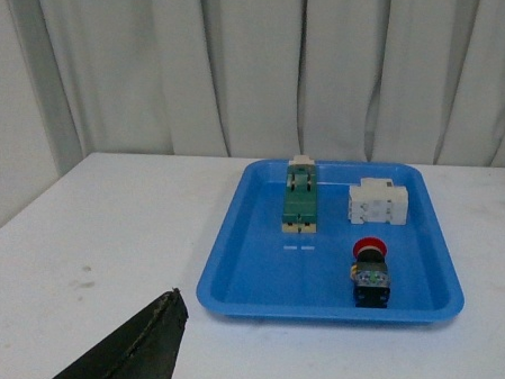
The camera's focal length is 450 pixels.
For alignment with the blue tray @ (265, 272), the direction of travel is left.
The camera depth at the blue tray @ (265, 272) is 20 inches.
